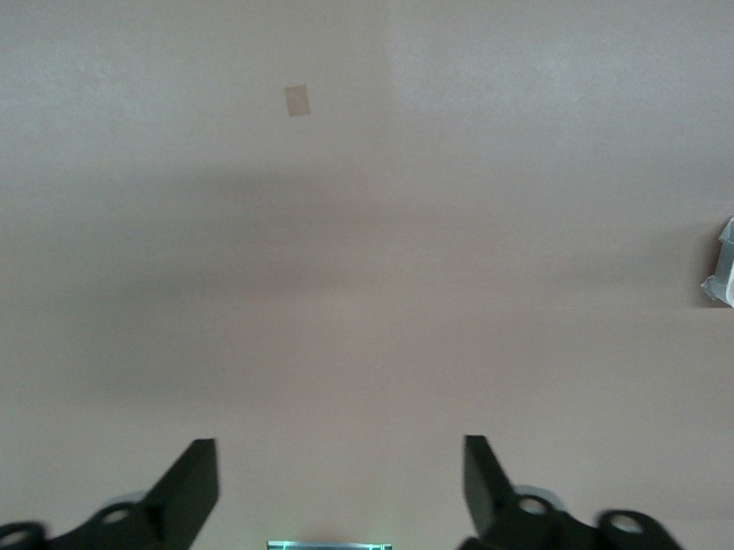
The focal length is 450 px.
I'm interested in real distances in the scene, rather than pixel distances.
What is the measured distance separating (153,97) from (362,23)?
0.777 ft

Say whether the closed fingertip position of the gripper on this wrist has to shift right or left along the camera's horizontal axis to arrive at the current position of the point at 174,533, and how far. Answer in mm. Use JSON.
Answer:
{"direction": "left", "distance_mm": 43}

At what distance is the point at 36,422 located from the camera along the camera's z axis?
629 mm

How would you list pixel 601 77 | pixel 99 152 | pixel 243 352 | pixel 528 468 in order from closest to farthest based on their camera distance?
pixel 601 77 < pixel 99 152 < pixel 243 352 < pixel 528 468

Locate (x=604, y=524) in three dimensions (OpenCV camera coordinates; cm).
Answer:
(5.2, 5.5, 9.8)

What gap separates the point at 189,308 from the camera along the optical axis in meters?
0.559

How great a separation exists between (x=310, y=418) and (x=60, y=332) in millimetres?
348

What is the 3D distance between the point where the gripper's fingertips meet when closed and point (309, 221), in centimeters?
37.9

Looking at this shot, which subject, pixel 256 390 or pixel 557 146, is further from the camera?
pixel 256 390

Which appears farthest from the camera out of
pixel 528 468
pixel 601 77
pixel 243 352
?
pixel 528 468

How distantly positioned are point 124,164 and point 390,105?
1.005 feet

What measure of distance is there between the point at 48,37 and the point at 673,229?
70.9cm

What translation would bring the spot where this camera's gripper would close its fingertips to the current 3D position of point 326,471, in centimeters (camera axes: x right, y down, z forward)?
(-5.4, 21.5, 47.7)

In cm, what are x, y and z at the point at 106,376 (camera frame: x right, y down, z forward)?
(-35.9, 13.1, 59.8)

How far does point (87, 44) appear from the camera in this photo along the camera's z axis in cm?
45.9

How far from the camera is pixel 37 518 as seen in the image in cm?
69.5

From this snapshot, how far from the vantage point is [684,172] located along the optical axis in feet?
1.580

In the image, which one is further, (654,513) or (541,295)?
(654,513)

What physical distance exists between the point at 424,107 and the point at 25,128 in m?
0.442

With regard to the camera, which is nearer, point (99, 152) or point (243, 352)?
point (99, 152)

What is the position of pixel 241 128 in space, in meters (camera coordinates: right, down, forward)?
(-0.141, -0.165, 0.483)

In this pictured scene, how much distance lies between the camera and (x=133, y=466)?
2.137 feet

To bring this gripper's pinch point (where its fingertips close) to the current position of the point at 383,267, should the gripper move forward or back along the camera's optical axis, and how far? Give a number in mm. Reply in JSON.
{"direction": "forward", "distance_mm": 367}

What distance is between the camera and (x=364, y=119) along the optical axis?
475 mm

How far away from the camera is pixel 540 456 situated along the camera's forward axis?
61.8 centimetres

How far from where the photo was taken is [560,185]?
1.612 feet

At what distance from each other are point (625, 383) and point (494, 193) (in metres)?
0.311
